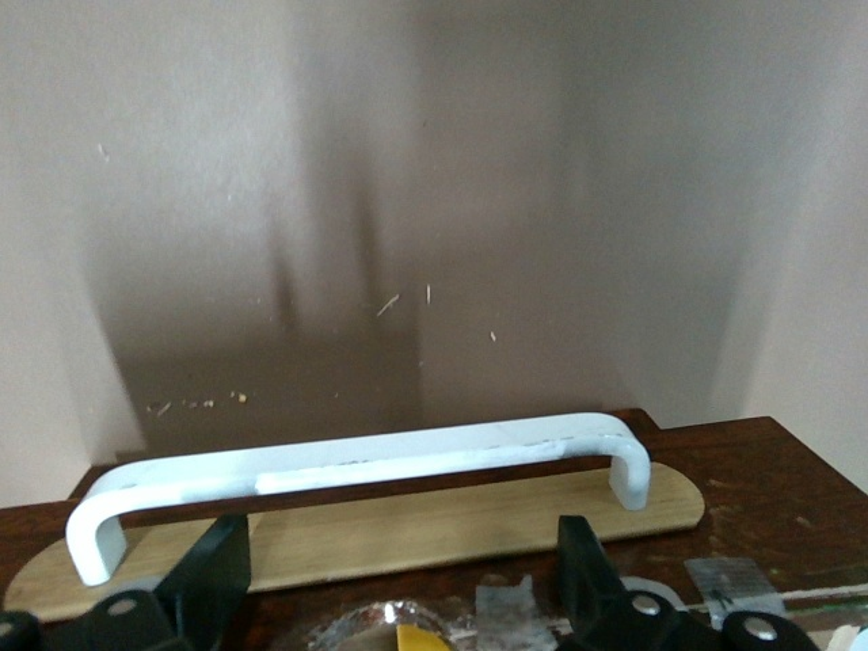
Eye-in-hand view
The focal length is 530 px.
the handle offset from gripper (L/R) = 0.006 m to the right
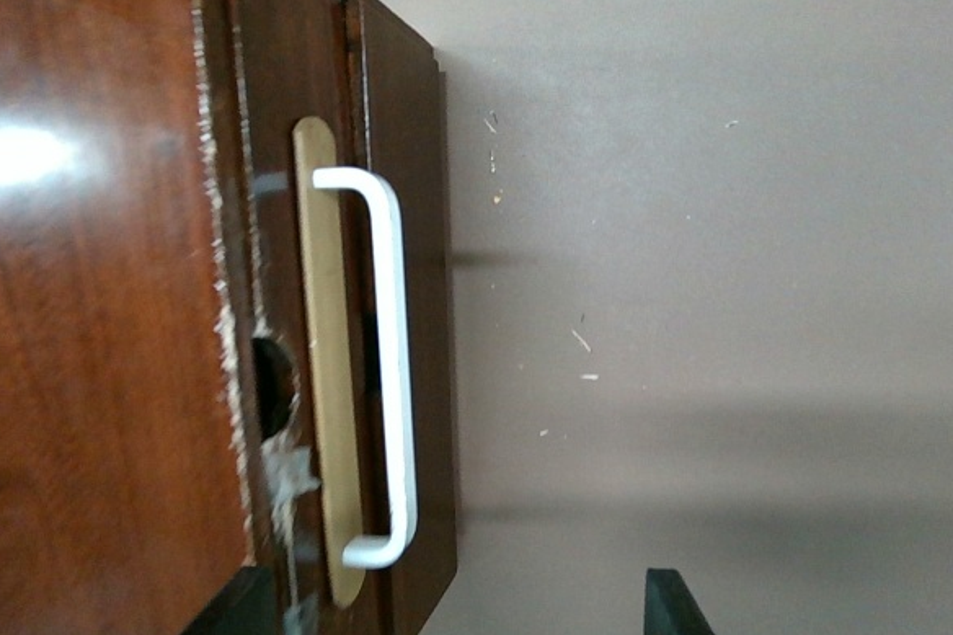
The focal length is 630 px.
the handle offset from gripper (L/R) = 0.046 m to the left
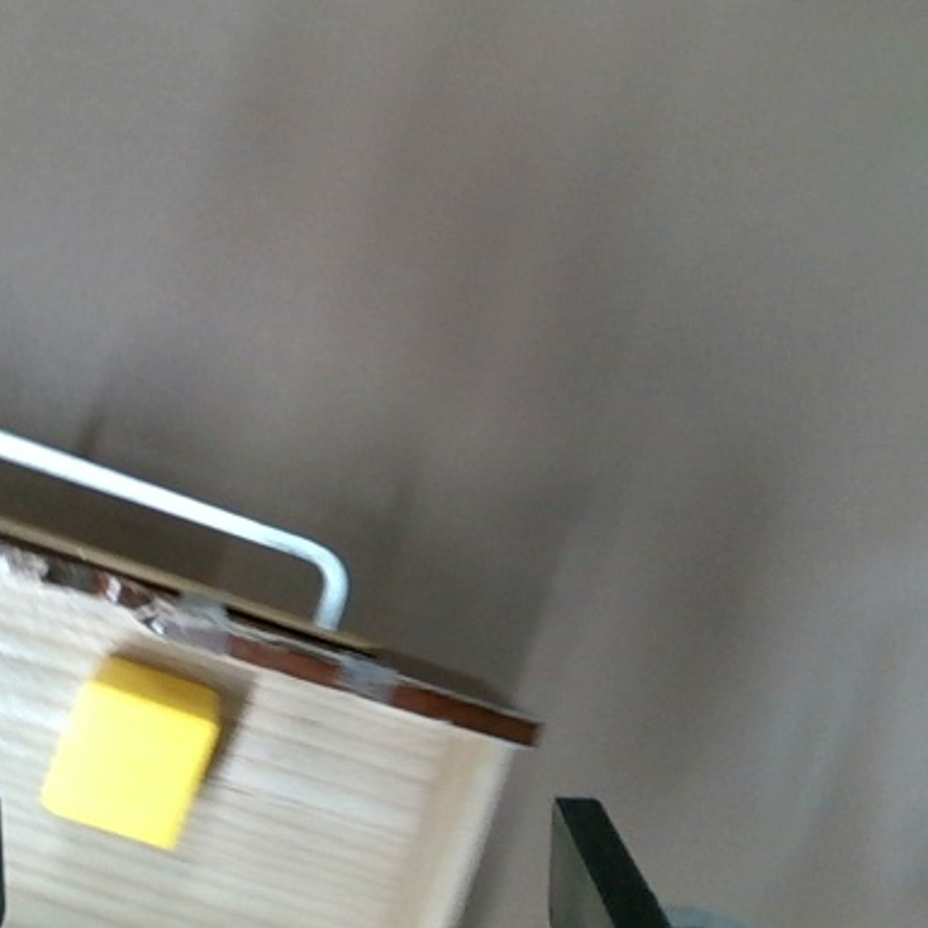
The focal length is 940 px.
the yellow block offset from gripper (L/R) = 0.062 m to the left
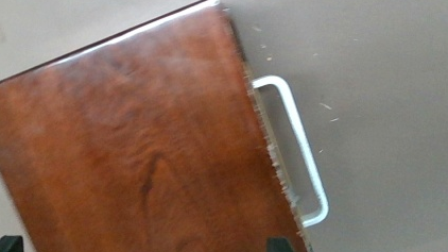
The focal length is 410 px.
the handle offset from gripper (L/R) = 0.155 m to the right
